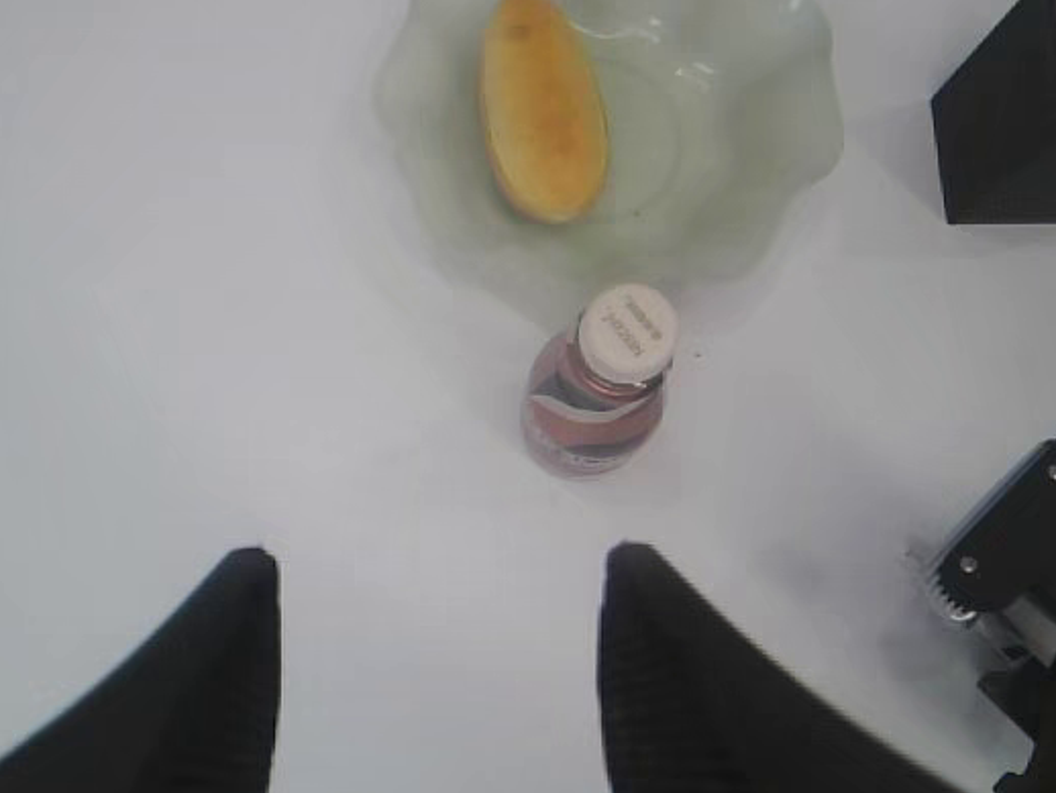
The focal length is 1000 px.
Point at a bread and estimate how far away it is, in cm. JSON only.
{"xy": [539, 100], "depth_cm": 46.6}
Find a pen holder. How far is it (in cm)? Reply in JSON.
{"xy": [1001, 113], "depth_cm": 45.8}
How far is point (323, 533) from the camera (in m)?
0.48
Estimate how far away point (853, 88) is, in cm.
53.1
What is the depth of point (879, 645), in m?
0.46
